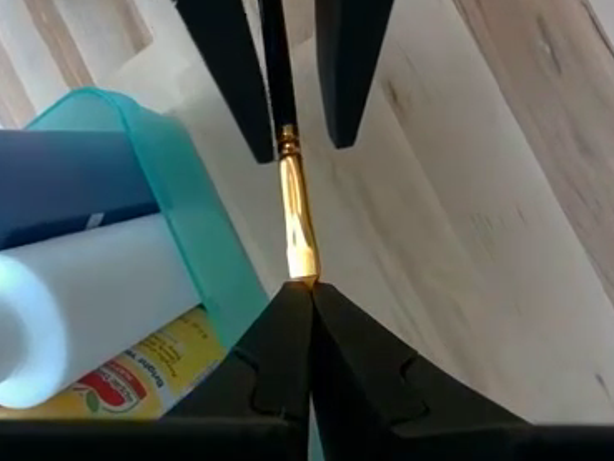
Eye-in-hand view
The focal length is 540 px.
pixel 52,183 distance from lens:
0.187 m.
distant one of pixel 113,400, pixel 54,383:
Pixel 113,400.
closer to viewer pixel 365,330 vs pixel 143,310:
Pixel 365,330.
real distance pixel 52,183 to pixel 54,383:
0.071 m.
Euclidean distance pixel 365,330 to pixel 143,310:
0.132 m.
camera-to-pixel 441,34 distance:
0.242 m.
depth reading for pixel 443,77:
0.244 m.
